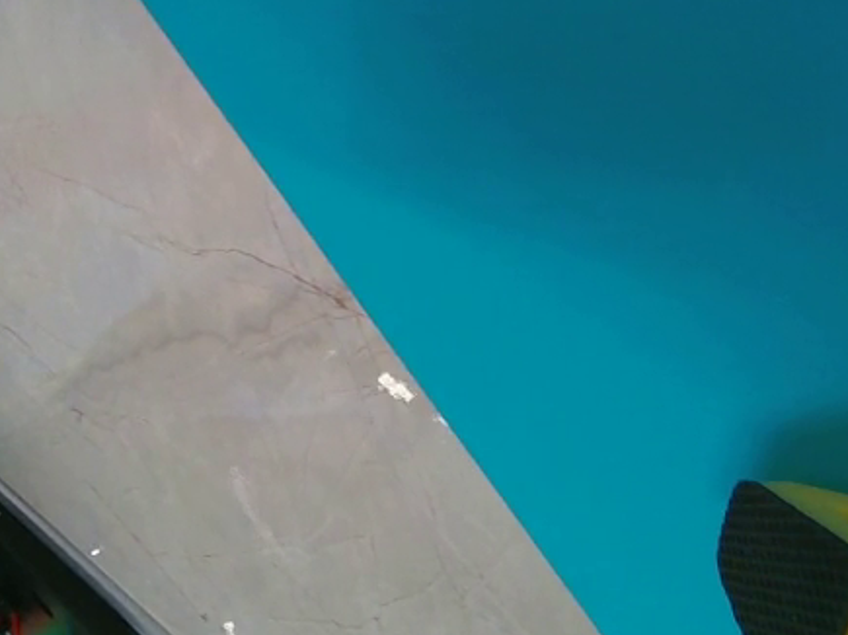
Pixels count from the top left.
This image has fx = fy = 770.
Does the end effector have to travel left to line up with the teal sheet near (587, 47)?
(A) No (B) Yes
(A)
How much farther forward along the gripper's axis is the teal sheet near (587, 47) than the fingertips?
21 millimeters
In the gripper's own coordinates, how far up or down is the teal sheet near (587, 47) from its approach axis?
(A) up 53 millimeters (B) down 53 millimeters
(A)
